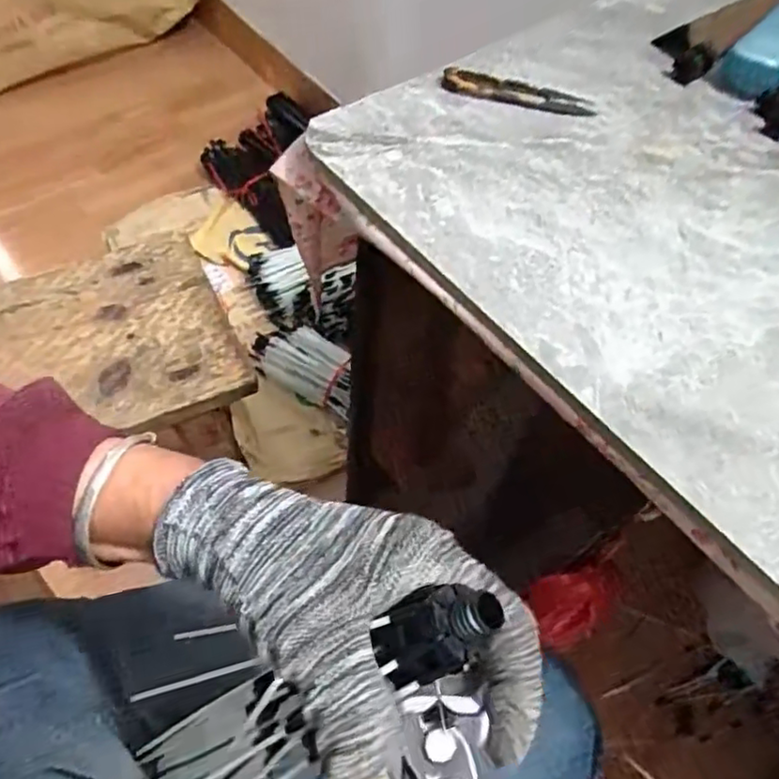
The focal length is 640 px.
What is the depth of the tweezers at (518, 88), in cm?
48.5
